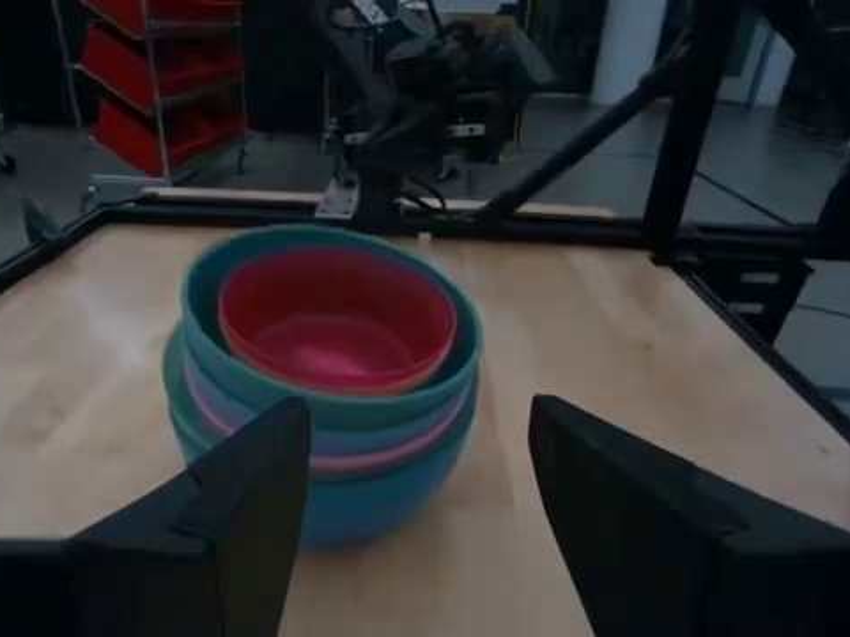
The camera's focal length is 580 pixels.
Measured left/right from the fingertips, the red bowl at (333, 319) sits 3.6 centimeters to the left.
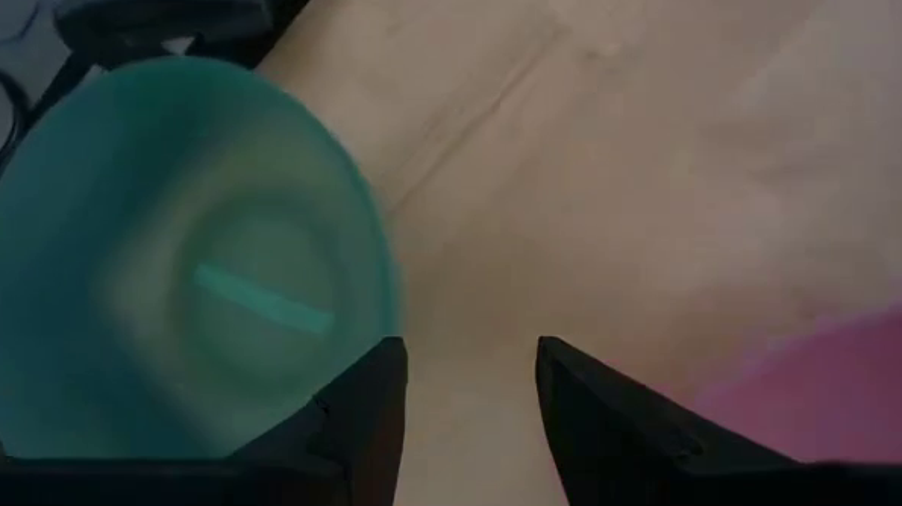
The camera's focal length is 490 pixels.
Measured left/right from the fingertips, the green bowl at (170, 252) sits 12.6 centimeters to the left.
